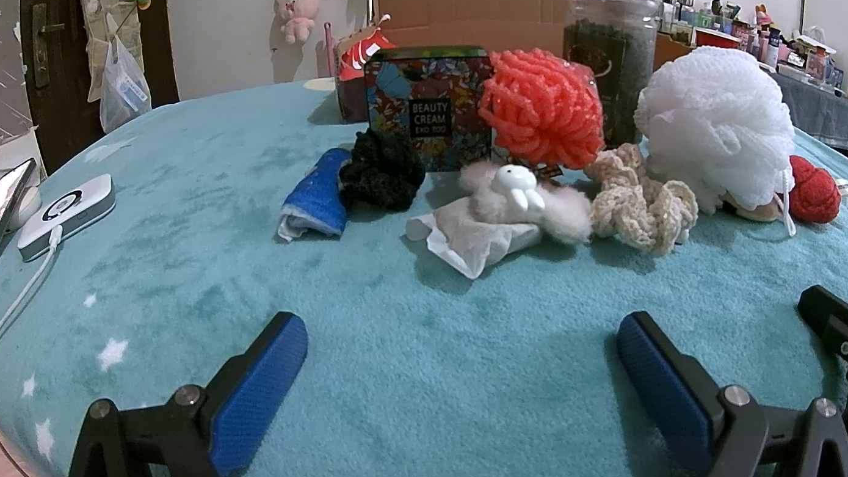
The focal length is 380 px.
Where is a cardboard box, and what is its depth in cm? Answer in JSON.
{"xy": [486, 10], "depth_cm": 47.9}
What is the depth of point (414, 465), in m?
0.074
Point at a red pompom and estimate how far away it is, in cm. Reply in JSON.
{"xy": [540, 101], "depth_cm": 14.3}
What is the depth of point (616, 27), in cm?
17.4
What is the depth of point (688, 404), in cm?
6.3
